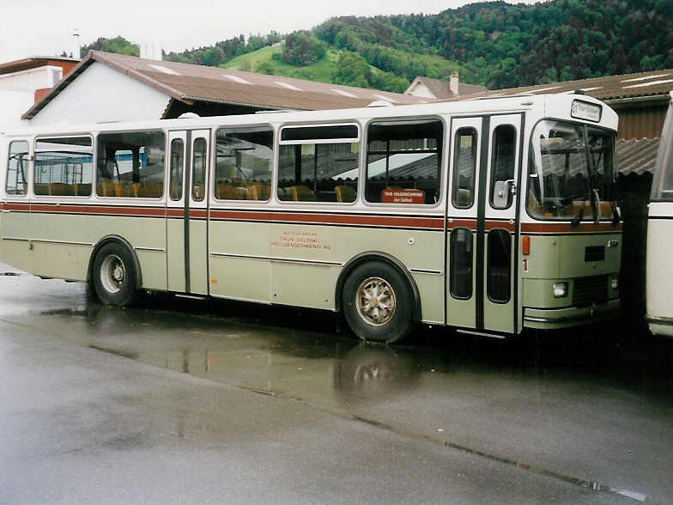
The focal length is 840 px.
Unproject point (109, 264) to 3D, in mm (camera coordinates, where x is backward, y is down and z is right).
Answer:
(-12676, 188, -3422)

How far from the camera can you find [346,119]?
1008 centimetres

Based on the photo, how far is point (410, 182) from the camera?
31.3 ft

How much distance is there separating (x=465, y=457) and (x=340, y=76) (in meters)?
15.7

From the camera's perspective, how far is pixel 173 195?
1174 cm

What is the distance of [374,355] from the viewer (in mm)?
9179

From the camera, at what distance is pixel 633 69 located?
13.2 meters

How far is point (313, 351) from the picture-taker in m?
9.41

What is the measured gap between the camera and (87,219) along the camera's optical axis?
12.7m

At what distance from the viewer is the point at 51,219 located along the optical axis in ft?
43.2

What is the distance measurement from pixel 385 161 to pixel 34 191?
6512 mm

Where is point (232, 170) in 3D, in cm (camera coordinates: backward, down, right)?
(-1119, -109, -139)

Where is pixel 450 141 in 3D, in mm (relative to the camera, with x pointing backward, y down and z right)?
(-9247, -1215, 1243)

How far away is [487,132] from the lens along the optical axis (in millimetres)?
9010

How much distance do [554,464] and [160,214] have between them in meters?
7.59

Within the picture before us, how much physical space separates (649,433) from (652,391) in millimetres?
1472

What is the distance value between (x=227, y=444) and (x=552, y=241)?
14.0 feet

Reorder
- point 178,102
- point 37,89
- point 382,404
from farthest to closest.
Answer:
point 37,89 > point 178,102 > point 382,404

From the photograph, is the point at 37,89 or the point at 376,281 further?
the point at 37,89

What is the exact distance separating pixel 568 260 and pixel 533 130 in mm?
1380

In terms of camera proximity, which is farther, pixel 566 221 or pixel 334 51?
pixel 334 51

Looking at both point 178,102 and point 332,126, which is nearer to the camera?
point 332,126

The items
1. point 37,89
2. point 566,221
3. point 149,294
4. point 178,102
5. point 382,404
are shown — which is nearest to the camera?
point 382,404
